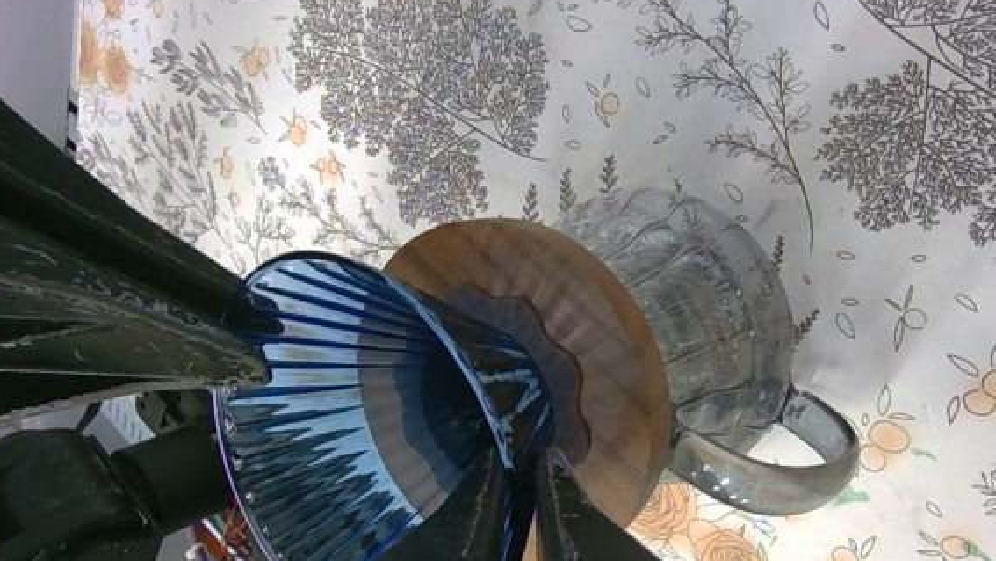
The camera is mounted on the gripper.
Q: What is the projected distance from the fingertips to the wooden collar at <589, 352> along the approach direction?
[A] 17.0 centimetres [B] 3.0 centimetres [C] 5.3 centimetres [D] 9.5 centimetres
A: [B] 3.0 centimetres
Q: Does the wooden collar at <589, 352> lie on the left-hand or right-hand side of the gripper?
[A] right [B] left
A: [A] right
